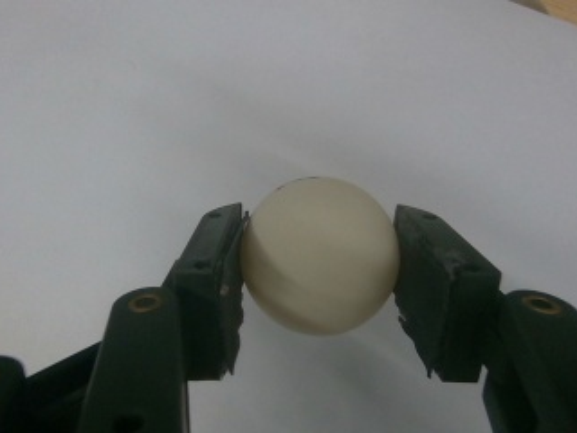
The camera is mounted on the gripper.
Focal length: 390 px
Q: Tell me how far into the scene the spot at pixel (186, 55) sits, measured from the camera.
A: About 20.9 centimeters
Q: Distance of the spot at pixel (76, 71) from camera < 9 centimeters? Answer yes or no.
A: No
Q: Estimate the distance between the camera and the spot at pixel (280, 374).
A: About 15.4 centimeters
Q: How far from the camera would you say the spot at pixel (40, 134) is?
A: About 19.2 centimeters
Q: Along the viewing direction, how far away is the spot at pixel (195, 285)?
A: About 7.2 centimeters
